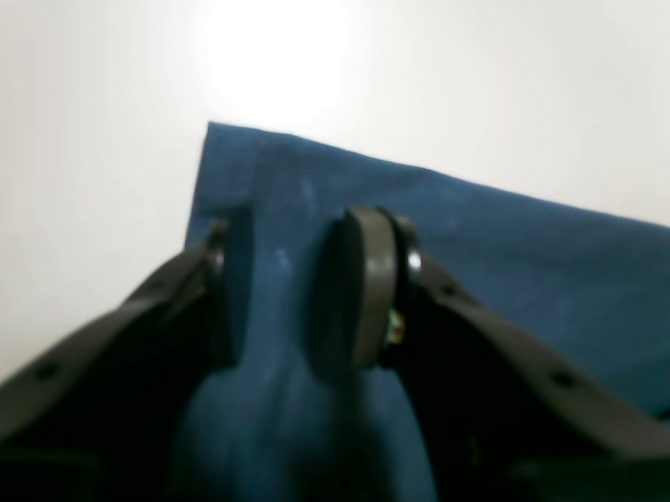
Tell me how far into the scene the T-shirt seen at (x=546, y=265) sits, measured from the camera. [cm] 14.4 centimeters
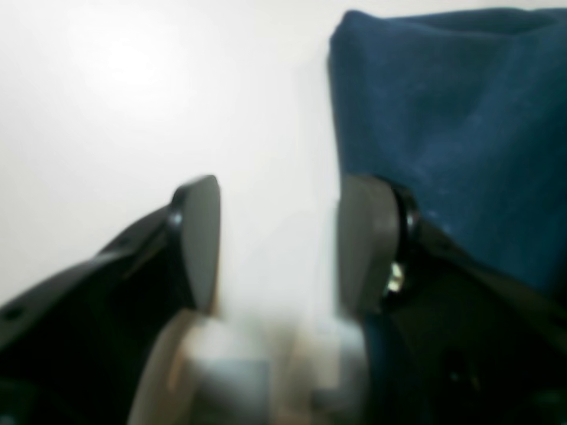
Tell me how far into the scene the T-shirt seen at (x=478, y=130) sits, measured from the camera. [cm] 11.8 centimeters
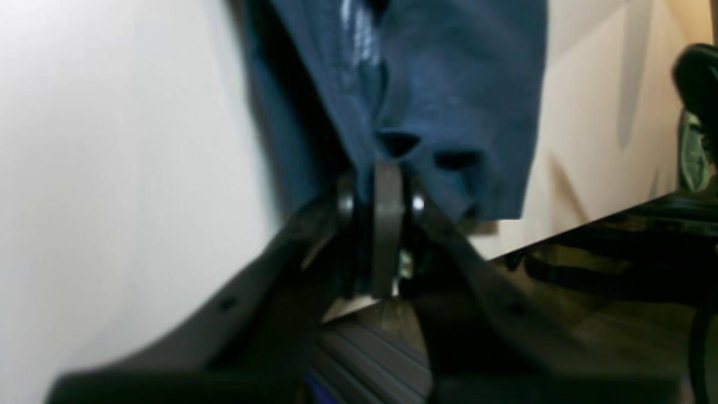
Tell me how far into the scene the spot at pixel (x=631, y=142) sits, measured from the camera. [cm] 42.1 centimeters
